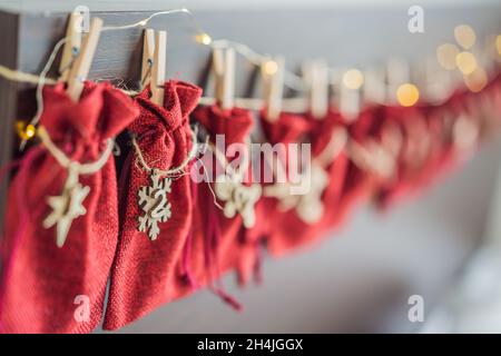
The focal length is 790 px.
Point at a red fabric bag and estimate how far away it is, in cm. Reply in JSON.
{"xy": [137, 246], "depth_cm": 45.4}
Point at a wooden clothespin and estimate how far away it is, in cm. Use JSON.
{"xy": [84, 60], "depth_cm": 41.5}
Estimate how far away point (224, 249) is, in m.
0.53
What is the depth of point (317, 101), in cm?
60.6
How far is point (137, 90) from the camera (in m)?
0.44
